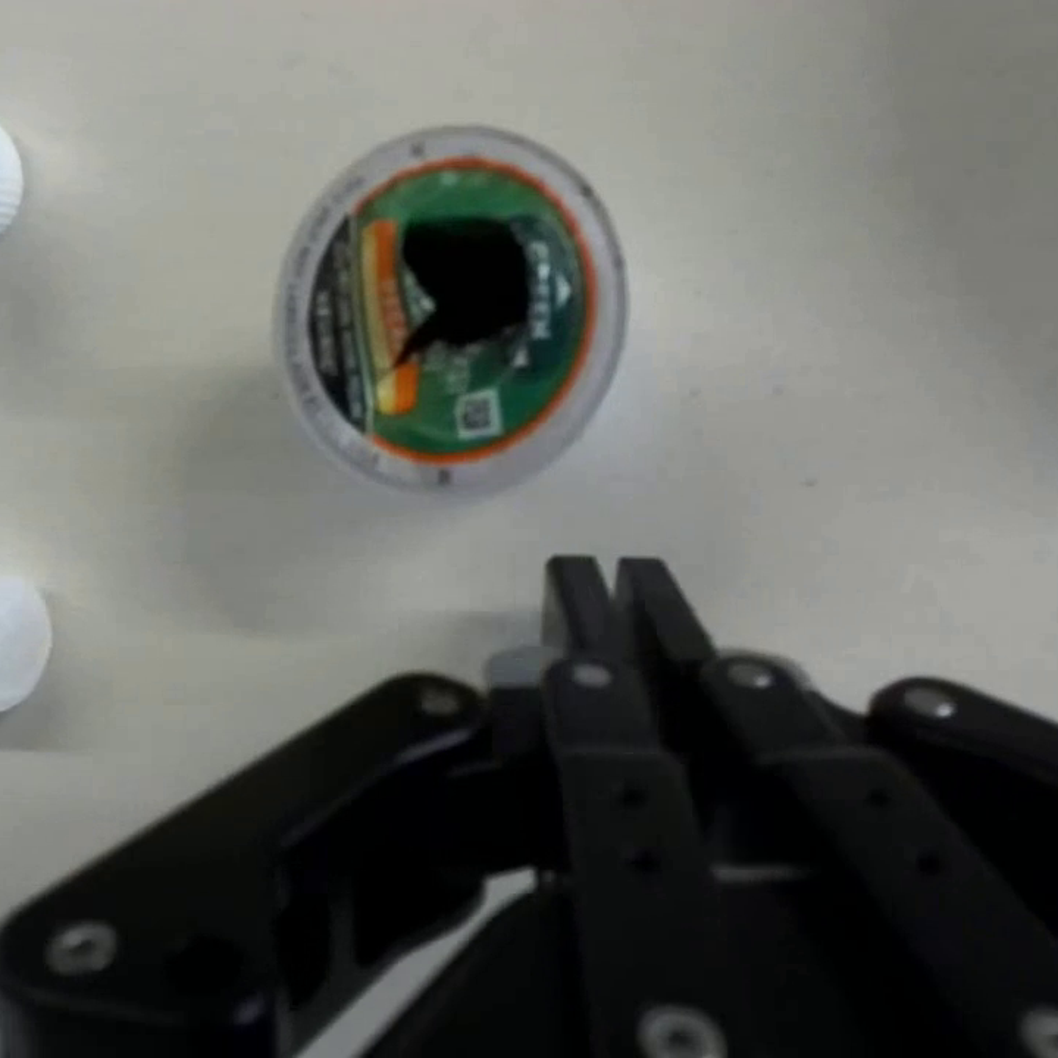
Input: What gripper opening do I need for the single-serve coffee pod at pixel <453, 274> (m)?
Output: 0.047
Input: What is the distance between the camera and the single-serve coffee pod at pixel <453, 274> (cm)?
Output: 14.0
